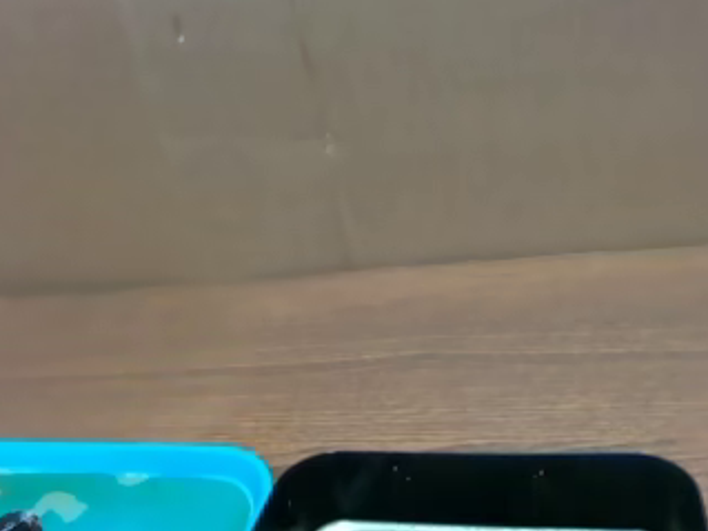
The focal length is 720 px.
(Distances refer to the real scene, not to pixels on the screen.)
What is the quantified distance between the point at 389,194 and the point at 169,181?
20.0 centimetres

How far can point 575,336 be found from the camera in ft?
1.59

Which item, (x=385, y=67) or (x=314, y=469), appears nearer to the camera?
(x=314, y=469)

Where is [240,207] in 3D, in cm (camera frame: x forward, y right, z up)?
(65.5, -10.0, 5.1)

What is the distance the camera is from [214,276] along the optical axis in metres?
0.69

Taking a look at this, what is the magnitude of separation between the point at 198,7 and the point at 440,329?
317 millimetres

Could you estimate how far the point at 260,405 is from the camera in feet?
1.57

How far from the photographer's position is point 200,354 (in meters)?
0.56

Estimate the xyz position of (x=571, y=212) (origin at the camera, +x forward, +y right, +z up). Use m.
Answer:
(0.591, 0.181, 0.044)

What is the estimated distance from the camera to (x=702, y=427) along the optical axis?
374 millimetres

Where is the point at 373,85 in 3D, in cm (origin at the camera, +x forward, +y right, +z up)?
(58.0, 1.7, 14.3)

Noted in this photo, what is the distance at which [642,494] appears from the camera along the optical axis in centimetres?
30.6

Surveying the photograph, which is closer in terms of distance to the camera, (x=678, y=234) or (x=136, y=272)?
(x=678, y=234)

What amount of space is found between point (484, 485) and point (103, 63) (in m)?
0.48

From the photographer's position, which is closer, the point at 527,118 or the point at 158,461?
the point at 158,461

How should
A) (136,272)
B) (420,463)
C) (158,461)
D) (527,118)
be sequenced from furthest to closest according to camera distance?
(136,272), (527,118), (158,461), (420,463)

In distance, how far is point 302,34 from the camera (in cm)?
57.4

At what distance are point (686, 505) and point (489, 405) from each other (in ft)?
0.51

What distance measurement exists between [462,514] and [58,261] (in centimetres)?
53.5

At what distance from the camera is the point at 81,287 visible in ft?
2.42

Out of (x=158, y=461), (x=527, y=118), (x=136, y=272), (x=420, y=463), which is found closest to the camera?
(x=420, y=463)

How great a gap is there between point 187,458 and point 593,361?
0.841ft

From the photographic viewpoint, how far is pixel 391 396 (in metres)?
0.46
